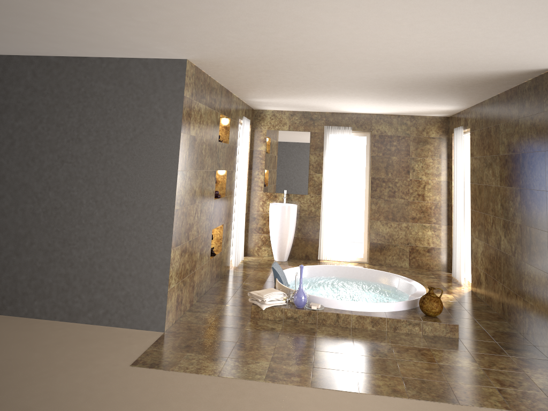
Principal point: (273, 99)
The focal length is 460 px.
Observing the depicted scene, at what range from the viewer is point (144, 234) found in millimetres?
4281

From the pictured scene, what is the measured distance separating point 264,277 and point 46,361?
335cm

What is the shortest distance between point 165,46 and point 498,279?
14.7ft

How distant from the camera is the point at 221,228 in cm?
621

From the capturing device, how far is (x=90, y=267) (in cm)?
430

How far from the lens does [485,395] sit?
3263 millimetres

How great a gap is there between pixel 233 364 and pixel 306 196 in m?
4.44

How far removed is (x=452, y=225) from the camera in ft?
24.1

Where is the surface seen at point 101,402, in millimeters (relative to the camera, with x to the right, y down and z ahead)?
(-1081, 1899, 2898)

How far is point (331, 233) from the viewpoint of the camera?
25.2 feet

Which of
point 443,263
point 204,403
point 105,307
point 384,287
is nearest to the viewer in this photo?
point 204,403

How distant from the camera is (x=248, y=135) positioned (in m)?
7.59

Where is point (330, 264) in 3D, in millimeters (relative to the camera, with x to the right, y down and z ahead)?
(914, 2670, 7486)

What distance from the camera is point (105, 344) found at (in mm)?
3785

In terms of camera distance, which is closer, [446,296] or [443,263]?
[446,296]

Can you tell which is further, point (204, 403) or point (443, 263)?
point (443, 263)

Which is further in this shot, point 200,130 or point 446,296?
point 446,296

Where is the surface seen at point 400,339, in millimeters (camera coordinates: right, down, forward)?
(1167, 2216, 4264)

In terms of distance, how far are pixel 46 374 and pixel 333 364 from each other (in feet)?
6.87

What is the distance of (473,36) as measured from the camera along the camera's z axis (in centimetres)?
326

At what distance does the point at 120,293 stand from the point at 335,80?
3.03 meters

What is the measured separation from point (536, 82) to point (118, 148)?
4.06 metres

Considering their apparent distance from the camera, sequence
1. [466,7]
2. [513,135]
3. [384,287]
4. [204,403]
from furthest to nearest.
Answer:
[384,287] > [513,135] > [204,403] > [466,7]
